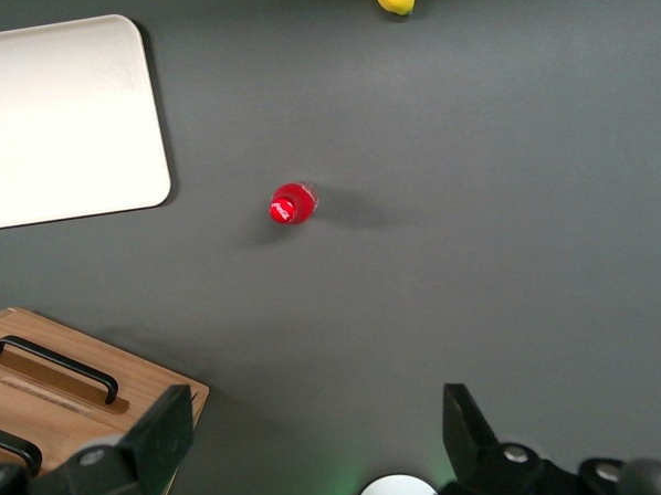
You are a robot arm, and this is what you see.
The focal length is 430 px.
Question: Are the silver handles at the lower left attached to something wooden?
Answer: Yes, but the handles are black, not silver.

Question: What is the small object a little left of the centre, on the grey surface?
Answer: A red bottle

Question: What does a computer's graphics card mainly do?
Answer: It produces the images shown on screen.

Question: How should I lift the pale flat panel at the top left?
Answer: Grip it by an edge and keep it level.

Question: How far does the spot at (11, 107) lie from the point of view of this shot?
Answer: It's 0.63 meters away.

